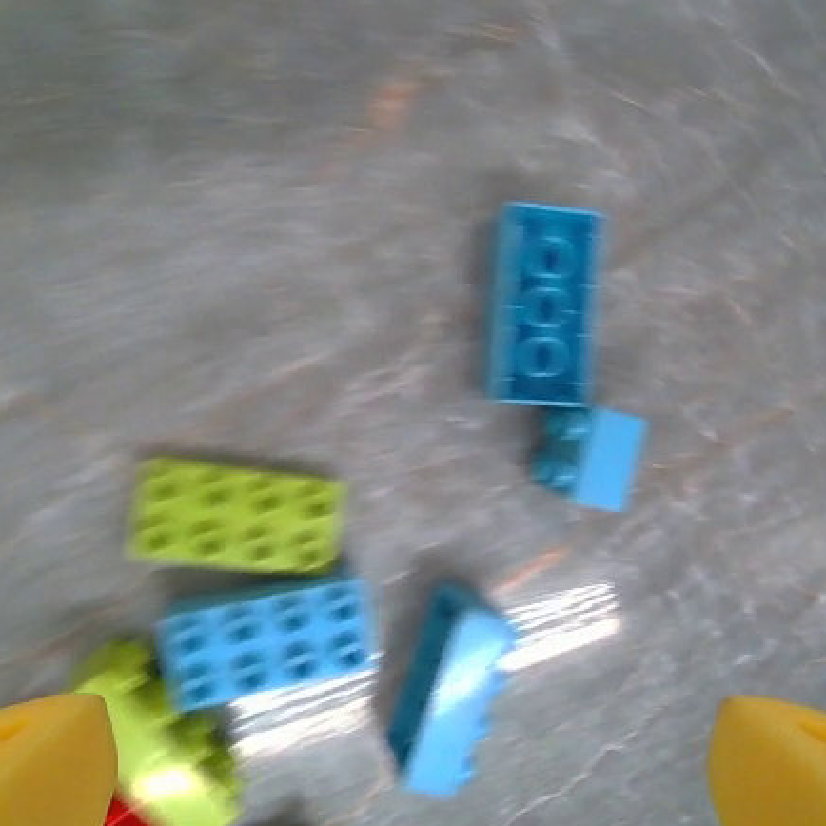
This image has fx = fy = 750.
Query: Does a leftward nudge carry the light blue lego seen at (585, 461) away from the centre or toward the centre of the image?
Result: toward the centre
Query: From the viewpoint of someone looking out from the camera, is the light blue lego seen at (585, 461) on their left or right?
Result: right
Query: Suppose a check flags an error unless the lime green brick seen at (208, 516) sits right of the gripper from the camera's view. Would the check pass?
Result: no
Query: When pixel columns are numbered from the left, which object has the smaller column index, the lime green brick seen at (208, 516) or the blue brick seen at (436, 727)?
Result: the lime green brick
